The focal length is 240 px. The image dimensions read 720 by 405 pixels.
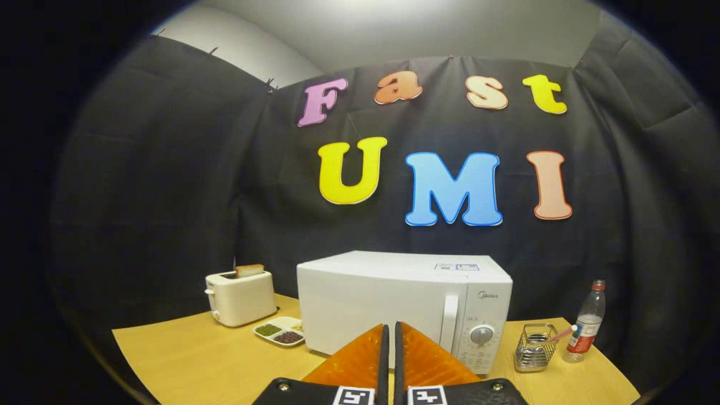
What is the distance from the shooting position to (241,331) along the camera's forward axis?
0.50 meters

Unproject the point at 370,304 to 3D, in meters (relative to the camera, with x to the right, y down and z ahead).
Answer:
(0.013, 0.188, 0.349)

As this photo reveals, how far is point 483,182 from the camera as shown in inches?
28.37

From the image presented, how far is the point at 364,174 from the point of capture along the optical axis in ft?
2.99

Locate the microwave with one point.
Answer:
[403,301]

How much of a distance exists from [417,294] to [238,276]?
545 millimetres

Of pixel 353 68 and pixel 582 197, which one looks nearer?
pixel 582 197

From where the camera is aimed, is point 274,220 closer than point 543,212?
No

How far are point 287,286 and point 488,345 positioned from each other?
86.8 centimetres

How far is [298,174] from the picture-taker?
1045 mm

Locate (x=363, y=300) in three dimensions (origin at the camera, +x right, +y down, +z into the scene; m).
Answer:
(0.001, 0.183, 0.355)

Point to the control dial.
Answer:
(481, 335)

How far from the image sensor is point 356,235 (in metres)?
0.86

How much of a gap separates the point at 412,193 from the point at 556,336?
0.67 metres

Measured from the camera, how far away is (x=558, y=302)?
1.641 feet

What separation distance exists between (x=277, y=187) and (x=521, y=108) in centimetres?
114.1

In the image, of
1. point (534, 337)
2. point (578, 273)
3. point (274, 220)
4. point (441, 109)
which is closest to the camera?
point (534, 337)

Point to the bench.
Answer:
[188, 373]

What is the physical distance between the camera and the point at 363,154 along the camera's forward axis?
0.94 m

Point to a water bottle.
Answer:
(585, 322)

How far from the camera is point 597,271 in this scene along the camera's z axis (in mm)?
457
